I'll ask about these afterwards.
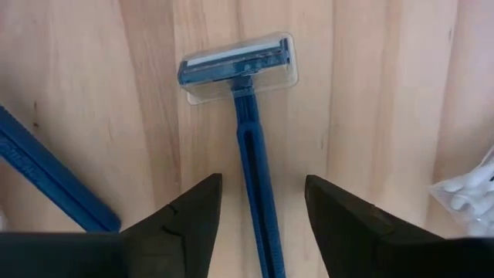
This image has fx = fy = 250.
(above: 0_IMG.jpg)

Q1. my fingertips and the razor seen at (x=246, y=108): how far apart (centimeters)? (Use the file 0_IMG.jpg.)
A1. 3.4

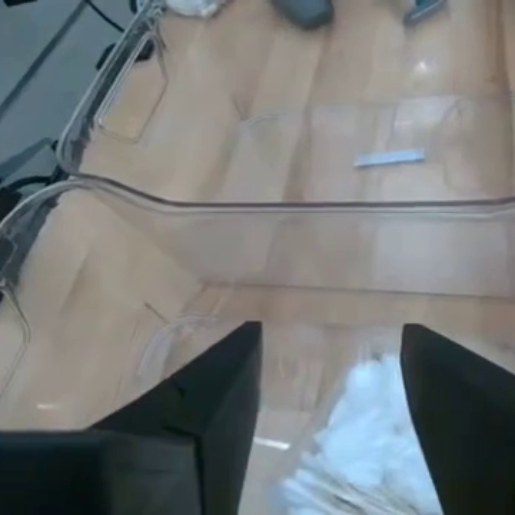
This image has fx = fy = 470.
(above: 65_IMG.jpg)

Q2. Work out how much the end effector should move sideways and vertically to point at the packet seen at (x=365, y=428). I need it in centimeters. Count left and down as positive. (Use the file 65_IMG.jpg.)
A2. [-1.7, +7.3]

